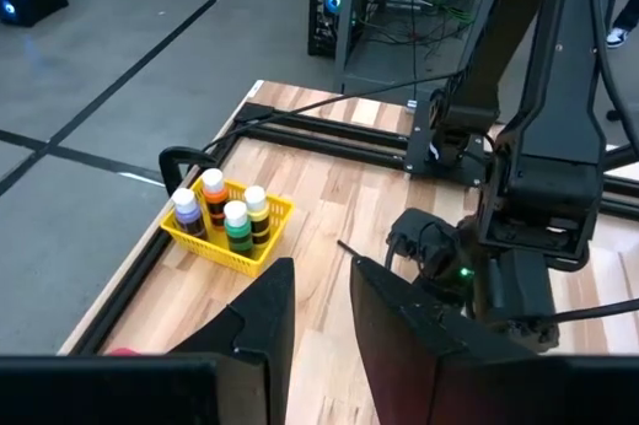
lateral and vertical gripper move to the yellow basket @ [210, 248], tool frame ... 11.6 cm to the left and 17.1 cm down
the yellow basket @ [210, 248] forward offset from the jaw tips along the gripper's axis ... 37.2 cm
